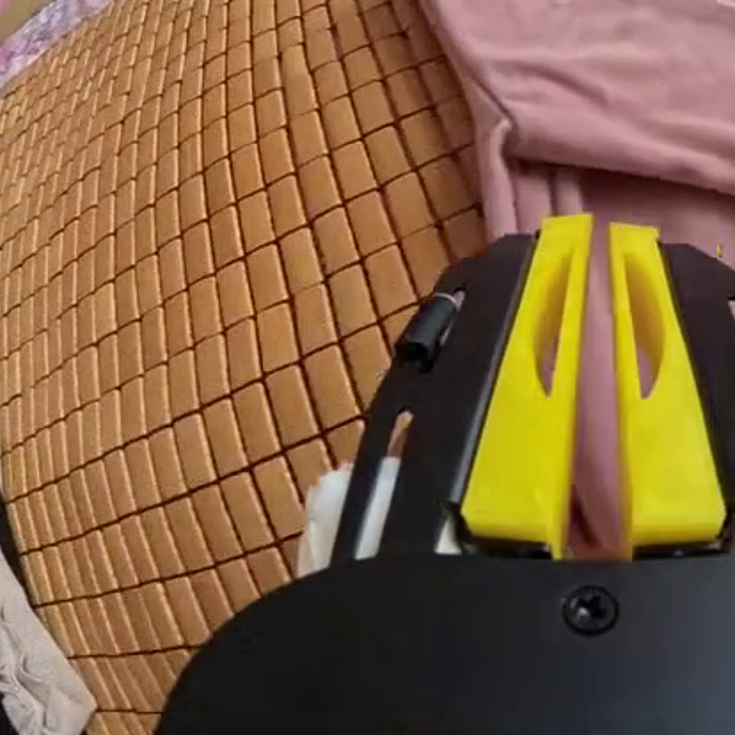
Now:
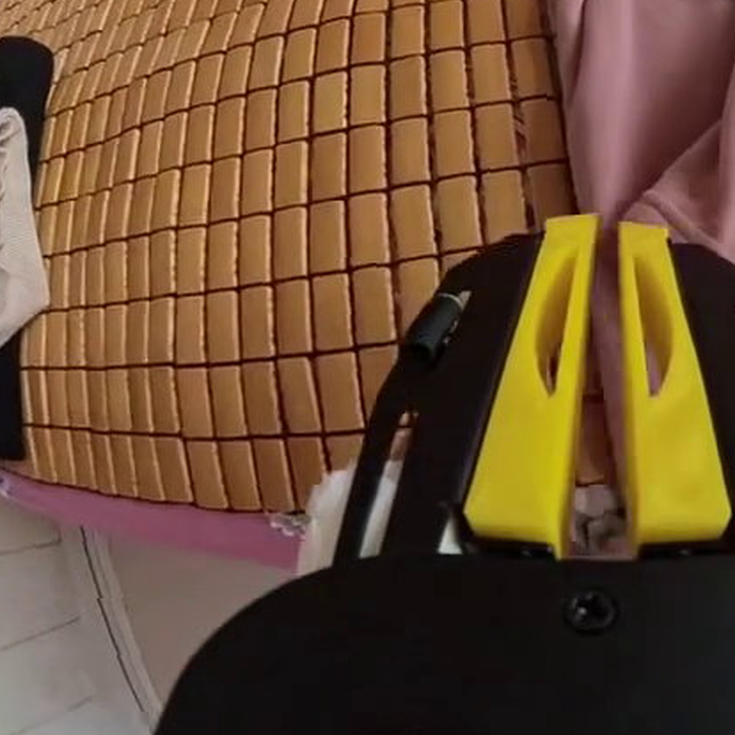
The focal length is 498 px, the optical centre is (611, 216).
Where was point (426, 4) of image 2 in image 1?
[340, 338]
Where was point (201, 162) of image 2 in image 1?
[176, 573]
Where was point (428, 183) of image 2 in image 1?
hidden
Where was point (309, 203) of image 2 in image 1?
hidden
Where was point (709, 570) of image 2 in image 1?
on the gripper
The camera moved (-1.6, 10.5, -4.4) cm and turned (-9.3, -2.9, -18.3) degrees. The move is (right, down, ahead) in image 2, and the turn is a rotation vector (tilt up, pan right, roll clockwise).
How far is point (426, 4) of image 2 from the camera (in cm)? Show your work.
Match in image 1: (340, 338)
Lens distortion: too large to triangulate
Depth ≈ 26.4 cm
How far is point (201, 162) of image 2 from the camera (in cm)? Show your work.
Match in image 1: (176, 573)
Lens distortion: too large to triangulate
Depth ≈ 22.3 cm
